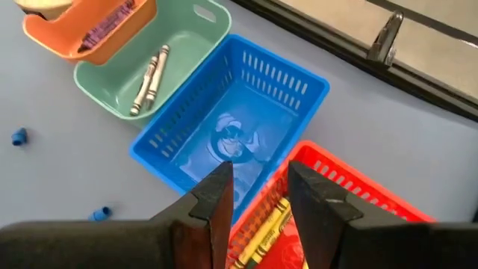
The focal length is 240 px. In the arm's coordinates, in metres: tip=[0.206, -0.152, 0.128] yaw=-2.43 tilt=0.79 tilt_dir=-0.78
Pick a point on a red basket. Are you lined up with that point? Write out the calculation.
Red basket: at (308, 153)
Where the gripper would land if lowered straight down: (260, 201)
Gap right in the picture ≈ 0.040 m
Gap up in the picture ≈ 0.039 m
Picture right, in the arm's axes = (cos(yaw), sin(yaw)) = (cos(-2.43), sin(-2.43)) = (-0.757, -0.653)
Picture up, in the arm's axes = (-sin(yaw), cos(yaw)) = (0.653, -0.757)
Move = gap right × picture right + gap up × picture up = 0.040 × (-0.757, -0.653) + 0.039 × (0.653, -0.757) = (-0.005, -0.056) m
New position = tip + move = (0.206, -0.152) + (-0.005, -0.056) = (0.201, -0.208) m
Distance to move = √((-0.005)² + (-0.056)²) = 0.056 m
Lined up (within 0.02 m)? 0.056 ≥ 0.02, so no
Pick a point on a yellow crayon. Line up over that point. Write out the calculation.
Yellow crayon: at (282, 205)
Where the gripper would land if lowered straight down: (260, 201)
Gap right in the picture ≈ 0.020 m
Gap up in the picture ≈ 0.004 m
Picture right, in the arm's axes = (cos(yaw), sin(yaw)) = (cos(-2.43), sin(-2.43)) = (-0.757, -0.653)
Picture up, in the arm's axes = (-sin(yaw), cos(yaw)) = (0.653, -0.757)
Move = gap right × picture right + gap up × picture up = 0.020 × (-0.757, -0.653) + 0.004 × (0.653, -0.757) = (-0.013, -0.016) m
New position = tip + move = (0.206, -0.152) + (-0.013, -0.016) = (0.193, -0.168) m
Distance to move = √((-0.013)² + (-0.016)²) = 0.021 m
Lined up before the move (within 0.02 m)? 0.021 ≥ 0.02, so no
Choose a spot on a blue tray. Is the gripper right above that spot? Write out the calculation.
Blue tray: at (234, 116)
Where the gripper would land if lowered straight down: (260, 201)
Gap right in the picture ≈ -0.024 m
Gap up in the picture ≈ 0.100 m
Picture right, in the arm's axes = (cos(yaw), sin(yaw)) = (cos(-2.43), sin(-2.43)) = (-0.757, -0.653)
Picture up, in the arm's axes = (-sin(yaw), cos(yaw)) = (0.653, -0.757)
Move = gap right × picture right + gap up × picture up = -0.024 × (-0.757, -0.653) + 0.100 × (0.653, -0.757) = (0.083, -0.060) m
New position = tip + move = (0.206, -0.152) + (0.083, -0.060) = (0.289, -0.212) m
Distance to move = √(0.083² + (-0.060)²) = 0.102 m
Lined up (within 0.02 m)? 0.102 ≥ 0.02, so no
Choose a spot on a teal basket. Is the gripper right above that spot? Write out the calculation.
Teal basket: at (190, 25)
Where the gripper would land if lowered straight down: (260, 201)
Gap right in the picture ≈ -0.079 m
Gap up in the picture ≈ 0.220 m
Picture right, in the arm's axes = (cos(yaw), sin(yaw)) = (cos(-2.43), sin(-2.43)) = (-0.757, -0.653)
Picture up, in the arm's axes = (-sin(yaw), cos(yaw)) = (0.653, -0.757)
Move = gap right × picture right + gap up × picture up = -0.079 × (-0.757, -0.653) + 0.220 × (0.653, -0.757) = (0.203, -0.115) m
New position = tip + move = (0.206, -0.152) + (0.203, -0.115) = (0.409, -0.267) m
Distance to move = √(0.203² + (-0.115)²) = 0.233 m
Lined up (within 0.02 m)? 0.233 ≥ 0.02, so no
